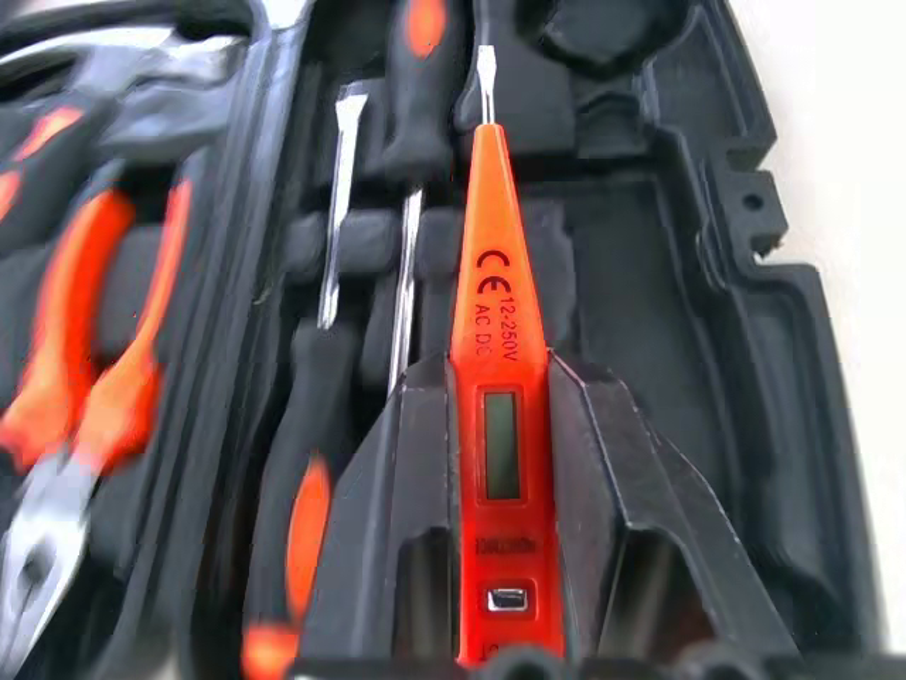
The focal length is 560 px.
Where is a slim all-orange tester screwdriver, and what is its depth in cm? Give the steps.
Pixel: (496, 384)
Edges: (449, 357), (548, 352)
Apparent size = sqrt((548 - 449)**2 + (357 - 352)**2) = 99 px
Real size ~ 1.6 cm
Depth = focal length * real size / apparent size = 560 * 1.6 / 99 = 9.1 cm
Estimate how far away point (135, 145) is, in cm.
19.5
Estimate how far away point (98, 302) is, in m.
0.175
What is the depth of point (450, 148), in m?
0.173
